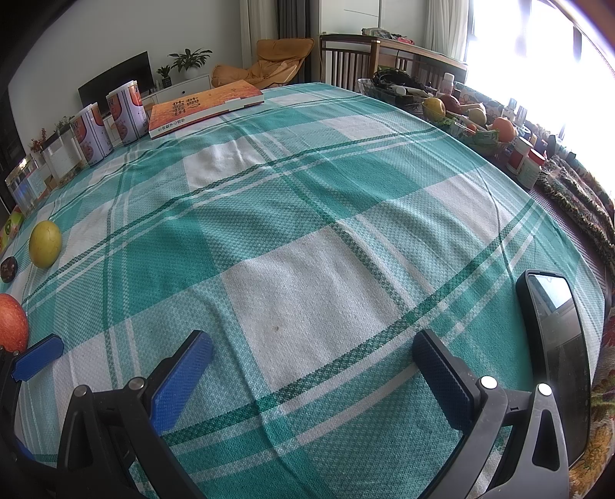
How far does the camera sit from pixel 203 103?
1.003 feet

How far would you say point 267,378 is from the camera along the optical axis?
9.9 cm

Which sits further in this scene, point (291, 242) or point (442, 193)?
point (442, 193)

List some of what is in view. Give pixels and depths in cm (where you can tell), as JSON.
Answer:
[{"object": "orange book", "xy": [203, 107], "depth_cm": 29.4}, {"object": "apple", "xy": [12, 322]}, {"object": "dark phone", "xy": [557, 345]}, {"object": "yellow fruit", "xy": [45, 243]}, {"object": "dark fruit", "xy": [9, 268]}]

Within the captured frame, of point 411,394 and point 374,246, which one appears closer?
point 411,394

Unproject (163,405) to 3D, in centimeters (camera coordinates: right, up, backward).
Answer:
(-5.1, -4.9, -6.0)

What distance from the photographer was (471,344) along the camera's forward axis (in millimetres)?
103

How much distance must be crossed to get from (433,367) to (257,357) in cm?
8.0

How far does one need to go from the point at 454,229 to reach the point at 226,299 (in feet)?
0.538

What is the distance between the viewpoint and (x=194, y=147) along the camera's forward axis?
9.33 inches

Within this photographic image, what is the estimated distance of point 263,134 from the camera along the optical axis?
0.802 ft

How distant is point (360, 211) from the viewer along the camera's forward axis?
0.535 feet

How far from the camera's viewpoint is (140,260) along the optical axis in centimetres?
14.1

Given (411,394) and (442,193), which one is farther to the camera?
(442,193)

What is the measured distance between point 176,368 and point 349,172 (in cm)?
19.0

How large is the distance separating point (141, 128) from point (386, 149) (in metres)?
0.418

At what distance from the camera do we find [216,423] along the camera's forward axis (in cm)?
8.5

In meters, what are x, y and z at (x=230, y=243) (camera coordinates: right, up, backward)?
(-0.052, 0.013, -0.147)
